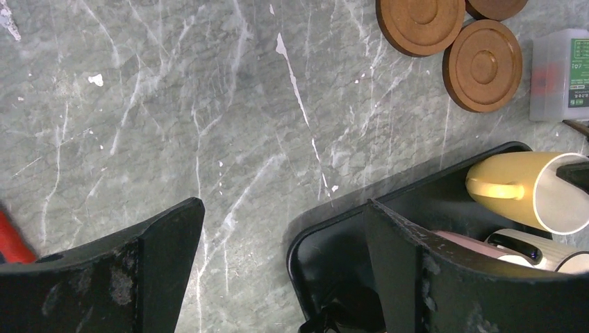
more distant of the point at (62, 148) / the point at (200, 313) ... the point at (200, 313)
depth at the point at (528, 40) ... 0.385 m
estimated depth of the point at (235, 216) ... 0.318 m
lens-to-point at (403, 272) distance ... 0.097 m
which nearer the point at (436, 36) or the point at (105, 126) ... the point at (105, 126)
